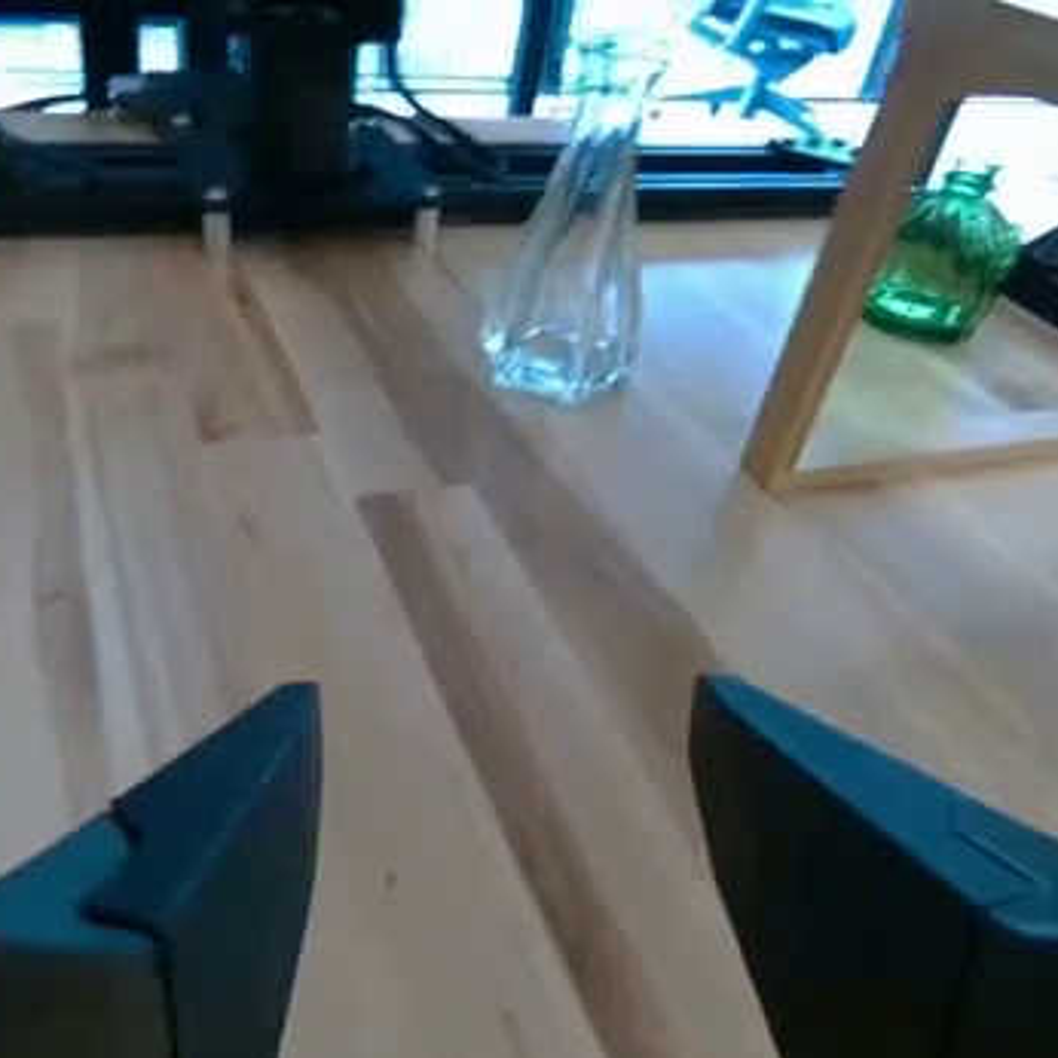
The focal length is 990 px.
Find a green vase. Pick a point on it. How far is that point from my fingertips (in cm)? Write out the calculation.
Where the fingertips would meet: pixel (512, 722), depth: about 10.9 cm
Green vase: pixel (958, 243), depth: about 47.2 cm
Ahead = object depth - fingertip depth = 47.2 - 10.9 = 36.3 cm
Right of the fingertips: about 25.0 cm
Down from the fingertips: about -16.7 cm
Total distance = sqrt(ahead^2 + right^2 + down^2) = sqrt(36.3^2 + 25.0^2 + (-16.7)^2) = 47.1 cm
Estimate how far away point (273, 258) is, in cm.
47.8
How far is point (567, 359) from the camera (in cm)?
40.8
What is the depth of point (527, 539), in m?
0.331
